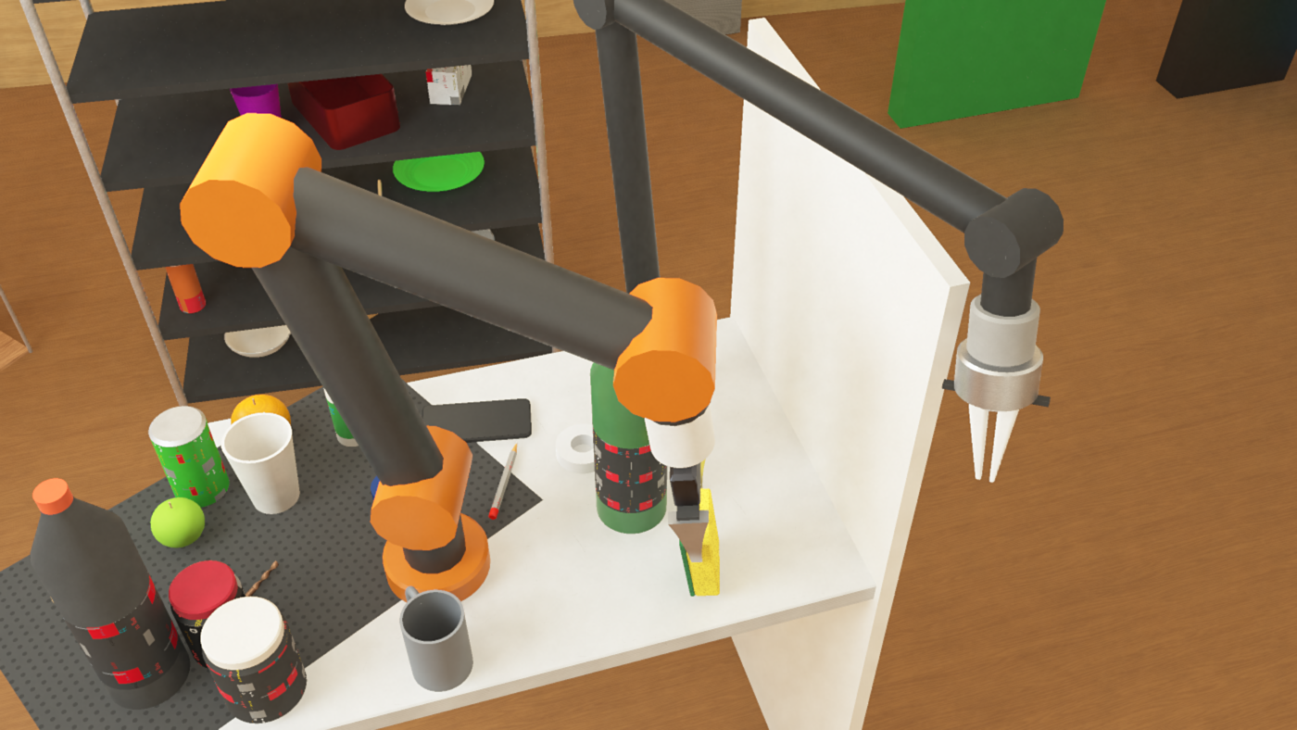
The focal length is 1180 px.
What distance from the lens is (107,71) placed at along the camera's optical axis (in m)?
2.12

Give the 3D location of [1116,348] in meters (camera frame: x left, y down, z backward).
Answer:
(-1.076, -0.037, -2.716)

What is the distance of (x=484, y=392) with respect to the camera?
1.62m

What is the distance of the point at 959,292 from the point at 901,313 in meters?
0.11

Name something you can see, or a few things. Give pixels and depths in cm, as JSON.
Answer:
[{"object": "bottle", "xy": [107, 598], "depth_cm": 114.7}, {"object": "jar", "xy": [253, 660], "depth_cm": 118.5}]

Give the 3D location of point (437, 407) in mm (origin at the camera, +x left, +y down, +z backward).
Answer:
(283, 57, -1589)

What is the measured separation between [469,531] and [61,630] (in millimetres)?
471

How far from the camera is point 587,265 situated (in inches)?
115.64

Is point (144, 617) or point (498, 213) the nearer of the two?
point (144, 617)

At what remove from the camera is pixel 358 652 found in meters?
1.32

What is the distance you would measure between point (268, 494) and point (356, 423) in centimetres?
31.1

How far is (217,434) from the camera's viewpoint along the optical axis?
5.138 ft

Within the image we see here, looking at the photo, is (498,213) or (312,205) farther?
(498,213)

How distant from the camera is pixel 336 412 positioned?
150.6cm

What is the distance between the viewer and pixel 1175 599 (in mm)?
2217

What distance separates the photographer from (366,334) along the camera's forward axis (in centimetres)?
114.0

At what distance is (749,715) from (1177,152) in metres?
2.17

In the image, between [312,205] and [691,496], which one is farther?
[691,496]
